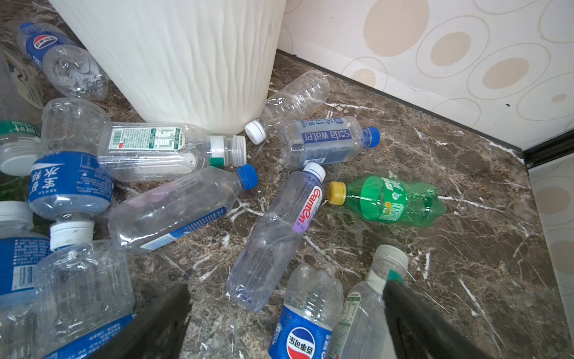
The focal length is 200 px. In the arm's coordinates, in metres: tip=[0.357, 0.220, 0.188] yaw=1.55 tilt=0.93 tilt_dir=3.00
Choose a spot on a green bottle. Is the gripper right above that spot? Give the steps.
Green bottle: pixel (385, 199)
Spot straight below the gripper: (265, 287)
Error right in the picture ≈ 0.151 m
Error up in the picture ≈ 0.093 m
Picture right, in the arm's axes = (cos(yaw), sin(yaw)) = (cos(1.55), sin(1.55)) = (0.021, 1.000)
Picture up, in the arm's axes = (-sin(yaw), cos(yaw)) = (-1.000, 0.021)
Move = error right × picture right + error up × picture up = 0.151 × (0.021, 1.000) + 0.093 × (-1.000, 0.021) = (-0.090, 0.153) m
Goal = tip + move = (0.357, 0.220) + (-0.090, 0.153) = (0.267, 0.373) m
Distance to move = √((-0.090)² + 0.153²) = 0.178 m
Lined up (within 0.02 m)? 0.178 ≥ 0.02, so no
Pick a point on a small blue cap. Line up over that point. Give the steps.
Small blue cap: pixel (246, 171)
Spot straight below the gripper: (265, 287)
Error right in the picture ≈ -0.030 m
Error up in the picture ≈ 0.125 m
Picture right, in the arm's axes = (cos(yaw), sin(yaw)) = (cos(1.55), sin(1.55)) = (0.021, 1.000)
Picture up, in the arm's axes = (-sin(yaw), cos(yaw)) = (-1.000, 0.021)
Move = error right × picture right + error up × picture up = -0.030 × (0.021, 1.000) + 0.125 × (-1.000, 0.021) = (-0.126, -0.027) m
Goal = tip + move = (0.357, 0.220) + (-0.126, -0.027) = (0.231, 0.193) m
Distance to move = √((-0.126)² + (-0.027)²) = 0.129 m
Lined up before moving (within 0.02 m)? 0.129 ≥ 0.02, so no
